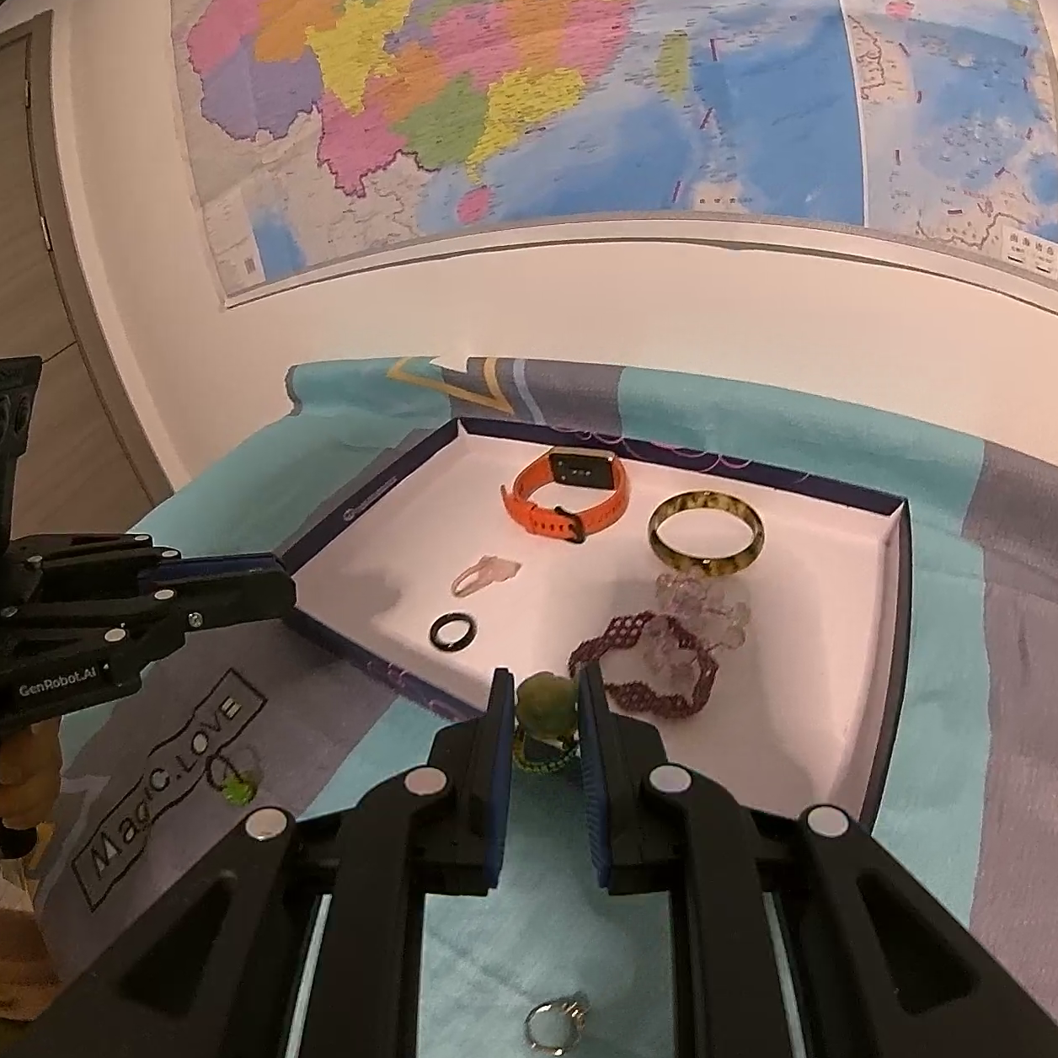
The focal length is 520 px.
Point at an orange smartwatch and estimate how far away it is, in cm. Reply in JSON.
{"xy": [596, 470], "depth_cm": 30.2}
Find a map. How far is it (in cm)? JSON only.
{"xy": [503, 142], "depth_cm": 28.3}
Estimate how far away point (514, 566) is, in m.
0.266
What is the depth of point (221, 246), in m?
0.520
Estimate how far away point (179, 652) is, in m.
0.263
